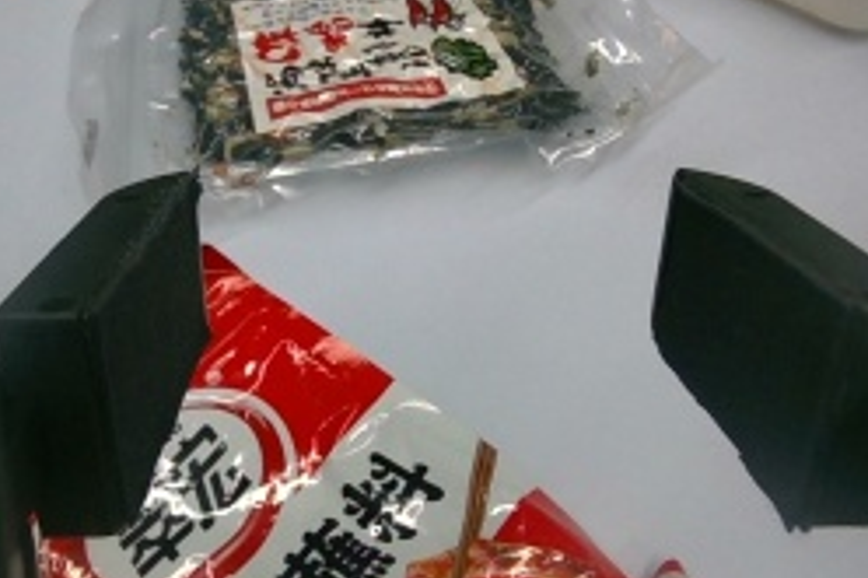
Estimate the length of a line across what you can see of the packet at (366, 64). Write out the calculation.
True size ≈ 27.6 cm
Edge pixels: (73, 84), (688, 43)
Size in the image = √((688 − 73)² + (84 − 43)²) = 616 px
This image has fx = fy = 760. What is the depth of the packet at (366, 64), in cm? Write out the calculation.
Depth = focal length × true size ÷ size in the image = 760 × 27.6 ÷ 616 = 34.1 cm
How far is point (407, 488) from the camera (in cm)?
23.3
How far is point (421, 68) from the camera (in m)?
0.342
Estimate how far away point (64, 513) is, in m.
0.079
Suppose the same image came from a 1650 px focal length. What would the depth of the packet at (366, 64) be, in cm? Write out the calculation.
Depth = focal length × true size ÷ size in the image = 1650 × 27.6 ÷ 616 = 73.9 cm
